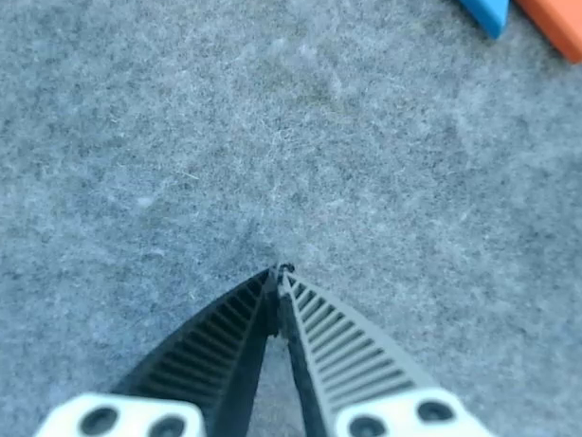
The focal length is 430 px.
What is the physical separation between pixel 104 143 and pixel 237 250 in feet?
0.183

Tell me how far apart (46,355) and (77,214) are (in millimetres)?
45

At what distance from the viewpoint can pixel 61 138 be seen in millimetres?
141

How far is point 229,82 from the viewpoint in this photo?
0.454ft

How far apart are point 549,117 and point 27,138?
0.166m

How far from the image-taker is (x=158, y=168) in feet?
0.451

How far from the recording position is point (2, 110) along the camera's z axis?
143 millimetres

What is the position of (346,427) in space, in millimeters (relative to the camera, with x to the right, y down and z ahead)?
(9, 33, 67)

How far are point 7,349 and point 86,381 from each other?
28mm

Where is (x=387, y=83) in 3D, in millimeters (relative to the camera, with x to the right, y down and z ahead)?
(30, -42, 135)

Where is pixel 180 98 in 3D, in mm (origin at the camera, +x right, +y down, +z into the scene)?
(-36, -39, 139)

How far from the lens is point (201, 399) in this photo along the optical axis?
8.0cm

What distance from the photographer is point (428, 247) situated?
0.130m

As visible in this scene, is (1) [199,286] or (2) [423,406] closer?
(2) [423,406]

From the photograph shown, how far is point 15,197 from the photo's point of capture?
0.459 feet

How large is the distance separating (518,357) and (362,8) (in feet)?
0.383

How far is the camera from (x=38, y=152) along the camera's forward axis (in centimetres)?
14.1

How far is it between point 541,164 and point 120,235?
0.132 metres

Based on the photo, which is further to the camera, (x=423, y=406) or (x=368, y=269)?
(x=368, y=269)

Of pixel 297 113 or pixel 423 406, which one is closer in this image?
pixel 423 406

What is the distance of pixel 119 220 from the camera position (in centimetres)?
13.7
